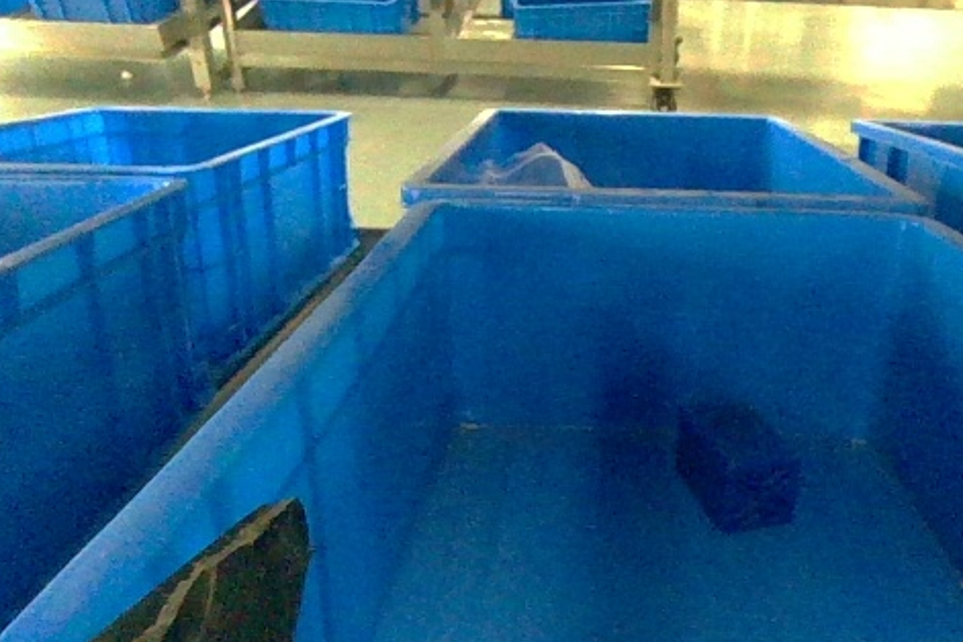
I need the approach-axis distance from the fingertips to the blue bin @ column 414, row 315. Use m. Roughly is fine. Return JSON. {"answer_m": 0.31}
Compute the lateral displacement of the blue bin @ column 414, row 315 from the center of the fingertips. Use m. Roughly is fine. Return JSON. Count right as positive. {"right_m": -0.09}
